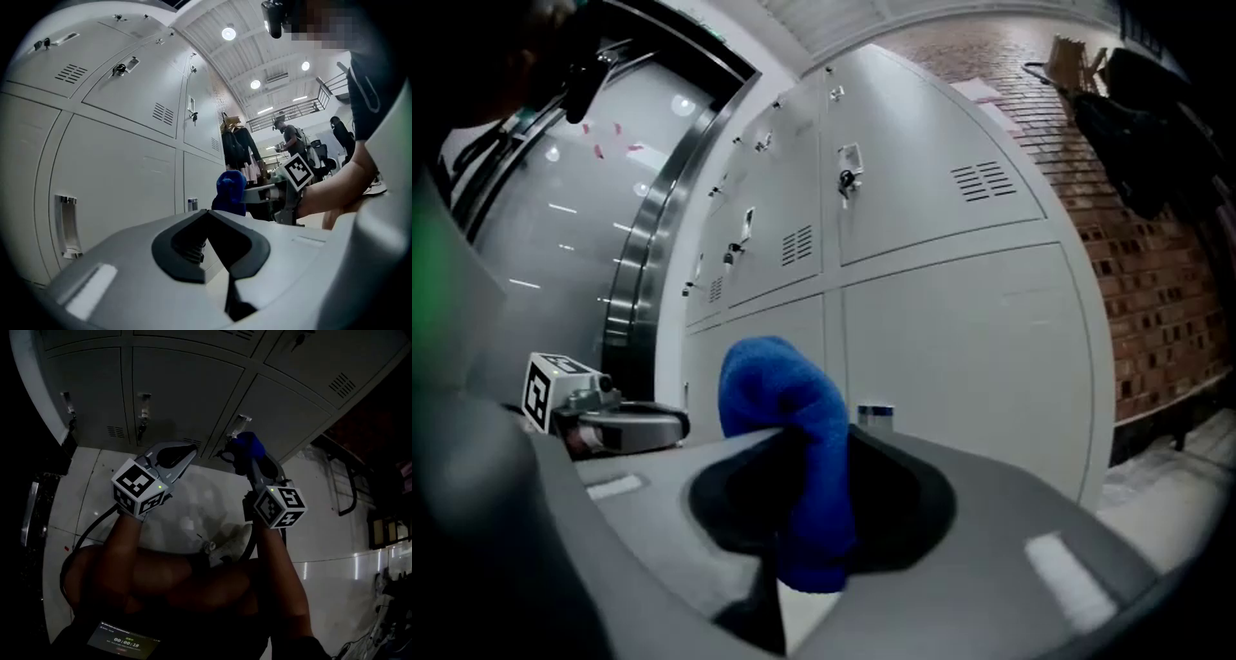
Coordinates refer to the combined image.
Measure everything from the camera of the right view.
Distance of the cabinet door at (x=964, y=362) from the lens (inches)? roughly 6.4 inches
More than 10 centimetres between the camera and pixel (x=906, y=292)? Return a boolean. true
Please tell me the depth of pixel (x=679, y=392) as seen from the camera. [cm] roughly 53.8 centimetres
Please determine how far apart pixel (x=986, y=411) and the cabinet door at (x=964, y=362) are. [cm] roughly 5.2 centimetres
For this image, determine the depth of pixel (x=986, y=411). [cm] roughly 14.2 centimetres
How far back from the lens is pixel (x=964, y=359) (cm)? roughly 16.3 centimetres
